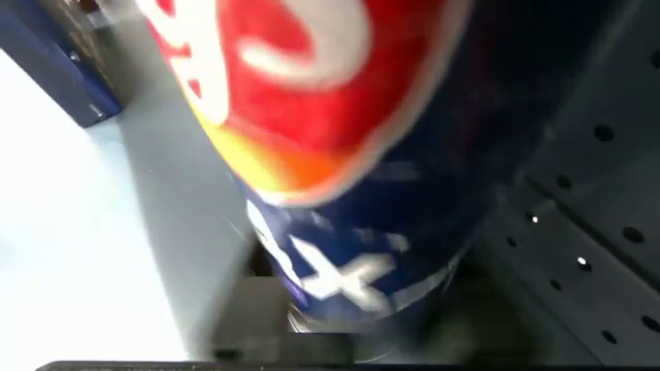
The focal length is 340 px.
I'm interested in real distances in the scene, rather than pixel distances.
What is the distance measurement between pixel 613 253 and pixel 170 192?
9.69 inches

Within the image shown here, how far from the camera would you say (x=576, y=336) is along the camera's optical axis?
0.420ft

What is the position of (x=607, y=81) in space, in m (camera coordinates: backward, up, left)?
(-0.080, 0.025, -0.067)

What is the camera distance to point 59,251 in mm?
222

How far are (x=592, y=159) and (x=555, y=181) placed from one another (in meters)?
0.015

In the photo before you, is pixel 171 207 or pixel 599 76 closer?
pixel 599 76

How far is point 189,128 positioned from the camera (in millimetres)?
282

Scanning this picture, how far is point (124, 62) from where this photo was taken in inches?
13.71

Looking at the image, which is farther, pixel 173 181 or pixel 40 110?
pixel 40 110

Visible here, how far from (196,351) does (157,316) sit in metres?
0.033

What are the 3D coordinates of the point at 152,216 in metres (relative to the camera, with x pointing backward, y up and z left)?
(-0.232, -0.022, 0.122)

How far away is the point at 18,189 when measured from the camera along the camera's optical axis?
0.849 feet

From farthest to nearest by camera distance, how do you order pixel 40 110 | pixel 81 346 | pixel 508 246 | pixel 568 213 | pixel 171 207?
pixel 40 110 > pixel 171 207 > pixel 81 346 > pixel 508 246 > pixel 568 213

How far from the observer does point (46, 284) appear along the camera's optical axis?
0.684 feet

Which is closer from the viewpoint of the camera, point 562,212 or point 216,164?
point 562,212

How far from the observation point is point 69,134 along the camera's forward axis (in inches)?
11.44

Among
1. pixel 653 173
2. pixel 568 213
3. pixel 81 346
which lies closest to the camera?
pixel 653 173

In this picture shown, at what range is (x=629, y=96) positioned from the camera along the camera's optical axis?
0.256ft

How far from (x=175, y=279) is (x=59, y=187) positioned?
5.44 inches

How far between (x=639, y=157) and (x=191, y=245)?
8.54 inches

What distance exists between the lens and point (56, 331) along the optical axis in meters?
0.191

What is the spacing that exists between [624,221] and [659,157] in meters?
0.022

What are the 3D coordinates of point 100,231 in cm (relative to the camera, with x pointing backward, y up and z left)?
(-22.9, -3.2, 15.6)
